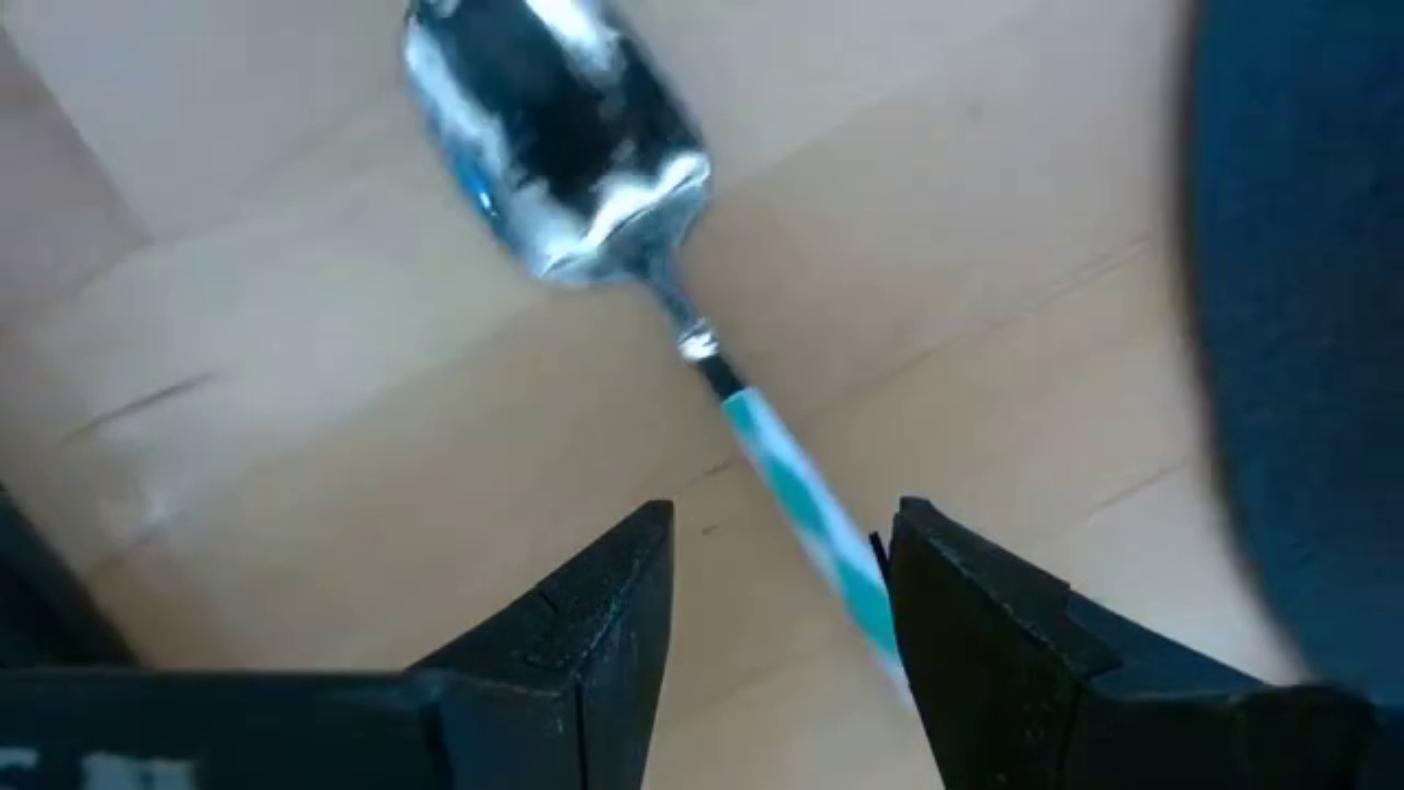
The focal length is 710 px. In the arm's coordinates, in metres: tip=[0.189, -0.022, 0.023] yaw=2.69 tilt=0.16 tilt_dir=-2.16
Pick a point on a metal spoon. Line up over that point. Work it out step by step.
Metal spoon: pixel (560, 132)
Where the gripper would land: (755, 462)
Error right in the picture ≈ -0.034 m
Error up in the picture ≈ 0.061 m
Picture right, in the arm's axes = (cos(yaw), sin(yaw)) = (cos(2.69), sin(2.69)) = (-0.900, 0.436)
Picture up, in the arm's axes = (-sin(yaw), cos(yaw)) = (-0.436, -0.900)
Move = error right × picture right + error up × picture up = -0.034 × (-0.900, 0.436) + 0.061 × (-0.436, -0.900) = (0.004, -0.070) m
Target = tip + move = (0.189, -0.022) + (0.004, -0.070) = (0.193, -0.092) m
Length of the move = √(0.004² + (-0.070)²) = 0.070 m
Lined up to begin with (within 0.02 m)? 0.070 ≥ 0.02, so no
